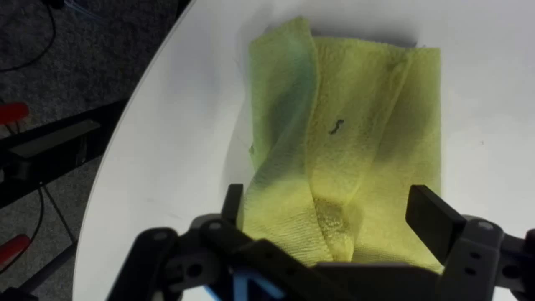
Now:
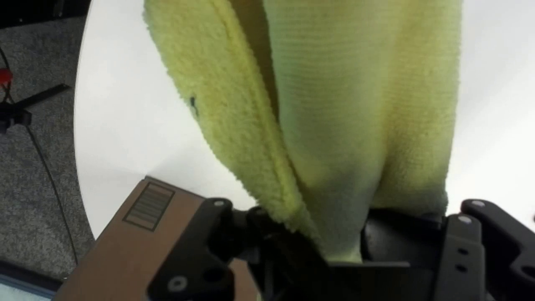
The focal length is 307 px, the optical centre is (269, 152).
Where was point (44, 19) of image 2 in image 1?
[68, 172]
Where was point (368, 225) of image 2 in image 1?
on the gripper
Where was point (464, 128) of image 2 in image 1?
out of view
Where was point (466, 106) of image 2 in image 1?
out of view
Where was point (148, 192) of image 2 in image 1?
out of view
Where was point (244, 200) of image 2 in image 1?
out of view
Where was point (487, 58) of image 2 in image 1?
out of view
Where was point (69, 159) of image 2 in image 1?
hidden
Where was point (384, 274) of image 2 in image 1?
on the gripper
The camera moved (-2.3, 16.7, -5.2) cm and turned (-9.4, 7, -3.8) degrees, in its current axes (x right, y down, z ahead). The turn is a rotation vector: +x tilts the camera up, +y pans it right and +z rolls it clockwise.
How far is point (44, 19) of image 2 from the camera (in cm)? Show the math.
Same point in image 1: (68, 172)
Lens distortion: small
Without the rotation = (68, 172) rotated by (9.4, -7, 3.8) degrees = (9, 105)
Parallax in y = 105 - 19 = 86 px
Pixels from centre = 105 - 152 = -47 px
Depth = (focal length × move down - pixels from centre × move ahead) / parallax = (307 × 16.7 - (-47) × (-5.2)) / 86 = (5126.9 - 244.4) / 86 = 4882.5 / 86 = 56.8 cm
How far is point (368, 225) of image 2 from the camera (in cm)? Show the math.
Same point in image 1: it moves with the camera, so can't triangulate
Depth ≈ 11.7 cm
